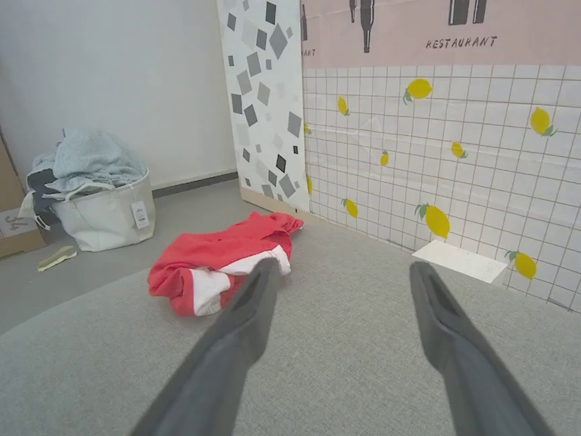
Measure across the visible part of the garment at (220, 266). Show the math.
Actual size ≈ 16.3 cm
Edges: (148, 289), (291, 244)
Size in pixels = √((291 - 148)² + (289 - 244)²) = 150 px
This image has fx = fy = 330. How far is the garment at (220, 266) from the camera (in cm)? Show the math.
Distance from the camera = focal length · actual size / size in pixels = 330 · 16.3 / 150 = 35.9 cm
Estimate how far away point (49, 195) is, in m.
1.218
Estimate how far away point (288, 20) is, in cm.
113.7
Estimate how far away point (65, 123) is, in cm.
148.4
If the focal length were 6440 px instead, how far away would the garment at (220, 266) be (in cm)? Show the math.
Distance from the camera = focal length · actual size / size in pixels = 6440 · 16.3 / 150 = 699.8 cm
